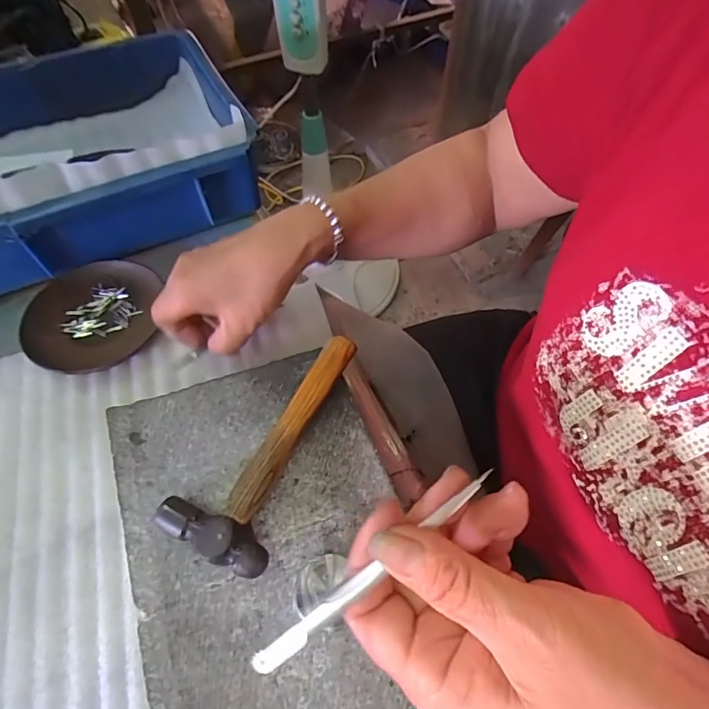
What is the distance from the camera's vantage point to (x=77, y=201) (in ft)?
1.200

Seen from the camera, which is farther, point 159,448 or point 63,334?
point 63,334

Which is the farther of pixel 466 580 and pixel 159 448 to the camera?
pixel 159 448

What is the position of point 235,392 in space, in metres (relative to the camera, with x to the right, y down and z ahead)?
(-0.079, 0.025, 0.300)

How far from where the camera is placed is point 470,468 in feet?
1.263

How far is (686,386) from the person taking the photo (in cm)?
19.4

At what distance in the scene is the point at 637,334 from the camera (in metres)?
0.208

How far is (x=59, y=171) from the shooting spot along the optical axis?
0.364 metres

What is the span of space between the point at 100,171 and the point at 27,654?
0.342 metres

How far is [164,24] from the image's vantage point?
1.066 metres

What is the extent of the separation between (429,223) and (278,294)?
0.441 feet

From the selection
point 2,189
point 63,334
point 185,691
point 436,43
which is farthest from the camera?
point 436,43

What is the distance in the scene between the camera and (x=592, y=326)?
0.223 metres

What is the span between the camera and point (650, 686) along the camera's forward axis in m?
0.134

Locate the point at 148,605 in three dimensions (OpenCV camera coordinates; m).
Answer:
(-0.107, 0.131, 0.234)

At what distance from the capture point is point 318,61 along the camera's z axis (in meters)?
0.698

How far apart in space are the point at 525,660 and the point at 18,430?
1.222 feet

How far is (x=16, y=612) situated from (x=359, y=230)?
0.336 m

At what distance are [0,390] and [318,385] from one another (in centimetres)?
26.7

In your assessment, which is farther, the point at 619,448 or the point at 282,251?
the point at 282,251

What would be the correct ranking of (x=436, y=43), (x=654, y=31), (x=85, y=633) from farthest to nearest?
(x=436, y=43)
(x=85, y=633)
(x=654, y=31)

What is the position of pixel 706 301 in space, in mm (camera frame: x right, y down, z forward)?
(148, -22, 187)

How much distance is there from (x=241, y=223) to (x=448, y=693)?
427mm
